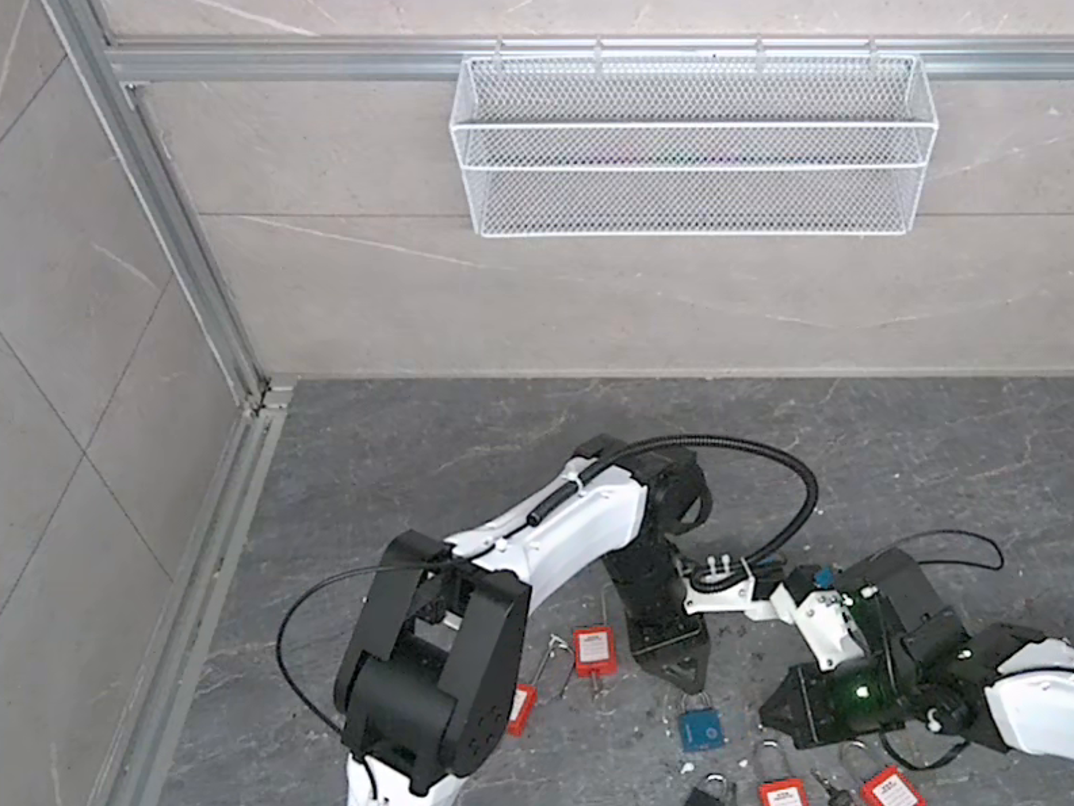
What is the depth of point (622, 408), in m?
1.212
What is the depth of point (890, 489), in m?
1.129
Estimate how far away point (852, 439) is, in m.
1.178
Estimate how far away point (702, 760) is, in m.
0.920
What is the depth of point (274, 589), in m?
1.046
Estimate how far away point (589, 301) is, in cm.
119.0
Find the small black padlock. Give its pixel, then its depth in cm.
(704, 805), 89.2 cm
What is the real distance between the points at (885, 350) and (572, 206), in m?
0.458
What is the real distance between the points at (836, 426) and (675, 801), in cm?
49.7
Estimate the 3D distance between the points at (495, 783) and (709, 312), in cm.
58.8
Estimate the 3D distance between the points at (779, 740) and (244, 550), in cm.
61.0
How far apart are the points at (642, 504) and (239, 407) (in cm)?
75.3
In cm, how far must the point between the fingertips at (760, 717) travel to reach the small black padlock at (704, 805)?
9.6
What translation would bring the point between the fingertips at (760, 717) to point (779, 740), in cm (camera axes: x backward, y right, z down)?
-4.7, 2.2, 3.4
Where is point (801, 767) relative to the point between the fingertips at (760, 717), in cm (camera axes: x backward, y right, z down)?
-3.3, 4.1, 5.5
